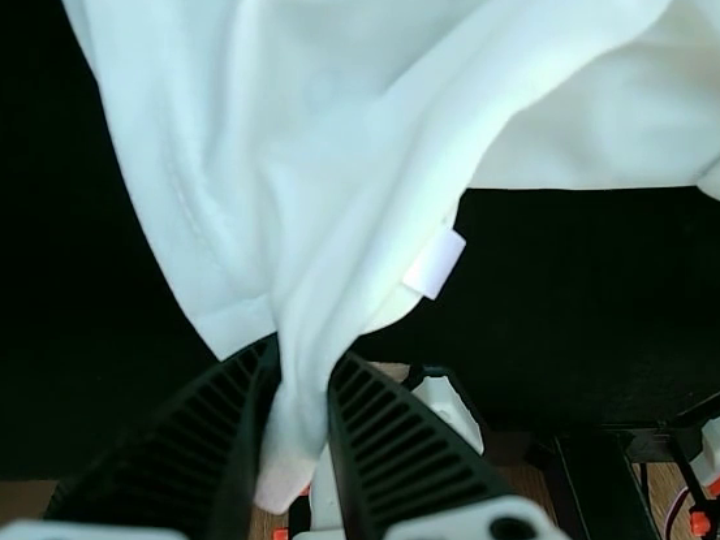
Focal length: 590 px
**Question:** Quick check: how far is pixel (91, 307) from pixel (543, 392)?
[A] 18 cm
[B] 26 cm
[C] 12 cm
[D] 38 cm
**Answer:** A

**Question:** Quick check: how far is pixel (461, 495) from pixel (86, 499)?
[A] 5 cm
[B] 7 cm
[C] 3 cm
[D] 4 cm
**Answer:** A

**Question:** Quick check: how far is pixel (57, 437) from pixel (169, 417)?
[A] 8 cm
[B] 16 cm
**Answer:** B

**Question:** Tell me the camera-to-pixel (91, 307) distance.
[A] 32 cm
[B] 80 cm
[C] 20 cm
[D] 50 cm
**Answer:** C

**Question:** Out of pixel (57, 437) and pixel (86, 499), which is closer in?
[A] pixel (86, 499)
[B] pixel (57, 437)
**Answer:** A

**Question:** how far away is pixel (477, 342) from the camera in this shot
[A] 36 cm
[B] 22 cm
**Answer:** B

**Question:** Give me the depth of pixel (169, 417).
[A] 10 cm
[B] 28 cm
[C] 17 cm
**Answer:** A

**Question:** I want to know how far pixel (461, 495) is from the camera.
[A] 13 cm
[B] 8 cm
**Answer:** B

